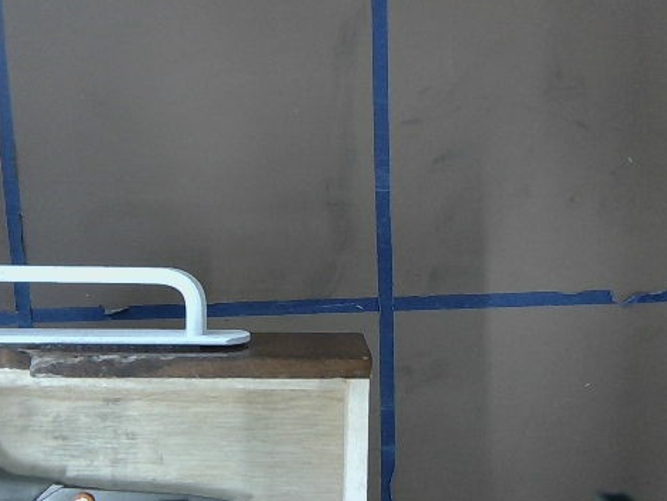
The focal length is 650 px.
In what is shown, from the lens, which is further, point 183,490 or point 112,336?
point 183,490

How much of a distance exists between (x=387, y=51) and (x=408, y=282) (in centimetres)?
15.2

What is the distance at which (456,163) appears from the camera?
1.420 feet

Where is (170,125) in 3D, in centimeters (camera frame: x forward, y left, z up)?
(43.1, 10.6, 8.2)

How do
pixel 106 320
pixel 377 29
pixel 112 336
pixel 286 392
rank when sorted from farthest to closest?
pixel 106 320 > pixel 377 29 > pixel 286 392 > pixel 112 336

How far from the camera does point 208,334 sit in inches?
11.76

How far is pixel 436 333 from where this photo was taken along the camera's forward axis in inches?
17.66

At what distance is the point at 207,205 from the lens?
438 mm

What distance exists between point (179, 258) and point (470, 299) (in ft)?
0.655

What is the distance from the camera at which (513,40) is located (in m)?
0.422

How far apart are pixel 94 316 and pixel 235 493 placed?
0.590 feet

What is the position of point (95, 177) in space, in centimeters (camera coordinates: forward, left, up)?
(43.6, 15.7, 4.8)

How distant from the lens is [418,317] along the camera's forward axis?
44.7 centimetres

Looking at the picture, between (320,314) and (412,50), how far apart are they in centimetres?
18.5

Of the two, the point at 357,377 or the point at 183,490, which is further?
the point at 183,490

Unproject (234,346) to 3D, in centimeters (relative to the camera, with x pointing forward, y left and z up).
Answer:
(29.5, 4.5, -4.3)

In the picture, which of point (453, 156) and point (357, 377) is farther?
point (453, 156)

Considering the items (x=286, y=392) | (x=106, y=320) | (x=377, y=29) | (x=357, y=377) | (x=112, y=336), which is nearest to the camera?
(x=357, y=377)

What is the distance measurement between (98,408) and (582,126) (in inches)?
13.39

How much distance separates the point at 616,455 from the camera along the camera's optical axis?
0.460 meters

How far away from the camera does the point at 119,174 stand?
1.428ft

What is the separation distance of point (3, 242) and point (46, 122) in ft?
0.282

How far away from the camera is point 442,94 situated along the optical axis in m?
0.427
